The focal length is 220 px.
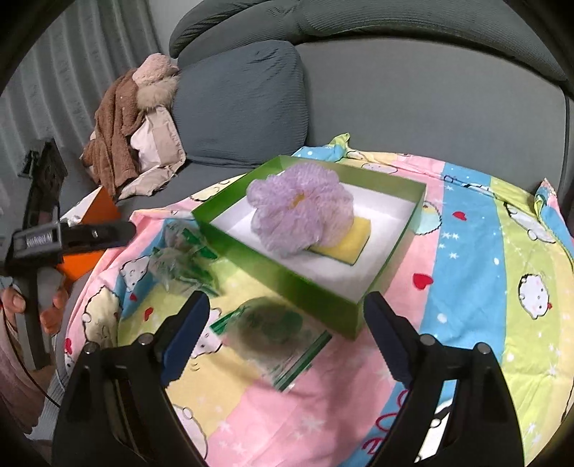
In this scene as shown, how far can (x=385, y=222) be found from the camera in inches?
11.99

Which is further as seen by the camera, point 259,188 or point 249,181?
point 249,181

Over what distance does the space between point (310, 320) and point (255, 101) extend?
456 millimetres

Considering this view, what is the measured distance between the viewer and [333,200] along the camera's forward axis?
232 mm

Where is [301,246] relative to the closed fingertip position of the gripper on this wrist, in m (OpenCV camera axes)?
(0.012, -0.025, 0.080)

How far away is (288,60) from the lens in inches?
15.37

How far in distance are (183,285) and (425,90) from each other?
580 millimetres

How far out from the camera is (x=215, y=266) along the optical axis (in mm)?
310

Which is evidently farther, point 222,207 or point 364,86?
point 364,86

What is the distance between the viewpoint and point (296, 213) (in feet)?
0.736

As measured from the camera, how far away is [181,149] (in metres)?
0.629

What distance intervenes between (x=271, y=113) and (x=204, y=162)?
10.82 inches

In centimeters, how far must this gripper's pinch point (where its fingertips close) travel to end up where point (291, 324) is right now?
5.4

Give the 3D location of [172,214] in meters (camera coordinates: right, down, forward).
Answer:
(-0.224, -0.040, 0.388)

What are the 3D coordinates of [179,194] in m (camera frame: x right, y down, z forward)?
(-0.283, -0.106, 0.520)

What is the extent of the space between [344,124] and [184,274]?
0.512m

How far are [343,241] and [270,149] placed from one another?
12.79 inches

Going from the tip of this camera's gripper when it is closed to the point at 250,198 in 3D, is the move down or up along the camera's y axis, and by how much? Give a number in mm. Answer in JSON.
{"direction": "up", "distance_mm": 78}

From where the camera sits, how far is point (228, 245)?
0.864 ft

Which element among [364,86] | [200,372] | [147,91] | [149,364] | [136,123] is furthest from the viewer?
[136,123]

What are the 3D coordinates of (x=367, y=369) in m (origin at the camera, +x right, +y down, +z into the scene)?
(0.073, 0.123, 0.166)

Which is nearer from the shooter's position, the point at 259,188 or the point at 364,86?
the point at 259,188

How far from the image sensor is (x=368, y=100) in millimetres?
440

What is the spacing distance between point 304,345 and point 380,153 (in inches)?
18.94

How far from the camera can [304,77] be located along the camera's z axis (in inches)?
19.65

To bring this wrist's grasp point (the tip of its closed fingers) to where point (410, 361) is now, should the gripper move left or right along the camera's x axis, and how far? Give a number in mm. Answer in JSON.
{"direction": "right", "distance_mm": 42}

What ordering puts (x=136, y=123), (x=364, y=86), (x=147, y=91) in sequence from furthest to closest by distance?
1. (x=136, y=123)
2. (x=147, y=91)
3. (x=364, y=86)
